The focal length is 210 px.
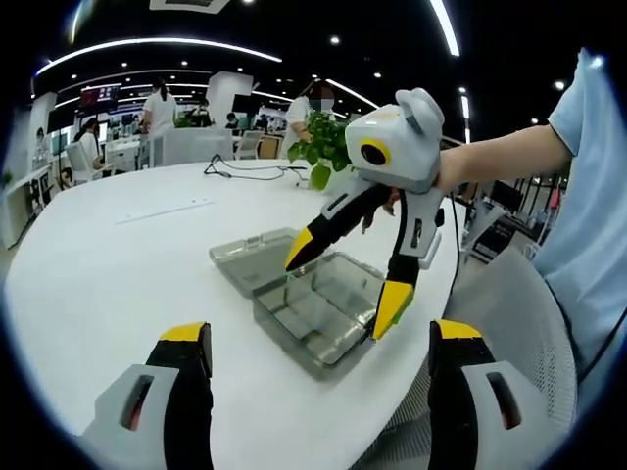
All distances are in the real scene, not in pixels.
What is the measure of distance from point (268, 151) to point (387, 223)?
3.939m

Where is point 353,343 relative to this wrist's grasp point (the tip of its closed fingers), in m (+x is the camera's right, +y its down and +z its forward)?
(0.028, 0.043, 0.055)

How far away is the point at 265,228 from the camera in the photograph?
430mm

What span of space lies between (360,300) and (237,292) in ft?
0.570

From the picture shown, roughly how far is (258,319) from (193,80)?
20.976 ft

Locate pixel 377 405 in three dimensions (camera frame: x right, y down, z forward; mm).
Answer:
(59, 172, 147)

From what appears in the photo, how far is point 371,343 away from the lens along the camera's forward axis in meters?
0.223

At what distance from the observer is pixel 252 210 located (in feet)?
1.649

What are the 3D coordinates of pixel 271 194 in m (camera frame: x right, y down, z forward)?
(-0.149, -0.126, 0.638)

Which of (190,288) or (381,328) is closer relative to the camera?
(381,328)

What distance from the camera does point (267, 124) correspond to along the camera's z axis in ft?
15.550

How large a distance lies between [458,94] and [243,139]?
425.4 cm

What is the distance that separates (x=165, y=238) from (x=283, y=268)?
0.248 meters

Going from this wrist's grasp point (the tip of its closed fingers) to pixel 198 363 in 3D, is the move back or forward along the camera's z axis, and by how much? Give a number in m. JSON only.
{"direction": "back", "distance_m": 0.057}

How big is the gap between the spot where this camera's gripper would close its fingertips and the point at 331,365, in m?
0.059

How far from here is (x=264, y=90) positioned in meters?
4.627

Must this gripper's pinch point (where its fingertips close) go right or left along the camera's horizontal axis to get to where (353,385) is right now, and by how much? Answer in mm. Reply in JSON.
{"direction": "right", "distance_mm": 32}

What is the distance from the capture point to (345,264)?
12.04 inches

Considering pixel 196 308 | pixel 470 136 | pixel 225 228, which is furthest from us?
pixel 470 136

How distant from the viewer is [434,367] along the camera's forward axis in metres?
0.069

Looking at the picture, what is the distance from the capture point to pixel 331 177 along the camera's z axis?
718 millimetres

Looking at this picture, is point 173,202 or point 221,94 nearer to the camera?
point 173,202

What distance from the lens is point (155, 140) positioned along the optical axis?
1.157m

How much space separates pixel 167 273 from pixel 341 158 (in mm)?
617

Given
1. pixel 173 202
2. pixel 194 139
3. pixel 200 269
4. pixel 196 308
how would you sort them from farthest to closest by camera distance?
1. pixel 194 139
2. pixel 173 202
3. pixel 200 269
4. pixel 196 308

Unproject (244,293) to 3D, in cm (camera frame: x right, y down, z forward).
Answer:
(-8.4, 6.7, 21.7)
